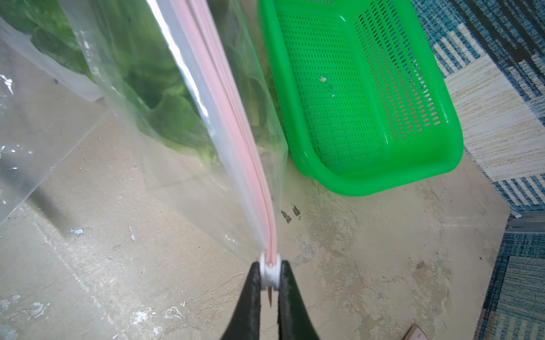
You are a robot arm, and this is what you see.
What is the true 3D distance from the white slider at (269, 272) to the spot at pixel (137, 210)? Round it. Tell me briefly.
20 centimetres or so.
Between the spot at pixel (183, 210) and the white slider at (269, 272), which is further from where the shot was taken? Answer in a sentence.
The farther one is the spot at pixel (183, 210).
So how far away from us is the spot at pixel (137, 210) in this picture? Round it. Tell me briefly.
Depth: 22 centimetres.
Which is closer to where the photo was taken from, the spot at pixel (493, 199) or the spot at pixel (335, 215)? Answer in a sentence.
The spot at pixel (335, 215) is closest.
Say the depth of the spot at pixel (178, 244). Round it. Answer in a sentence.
It's about 23 centimetres away.
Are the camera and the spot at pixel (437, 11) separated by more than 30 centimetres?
Yes.
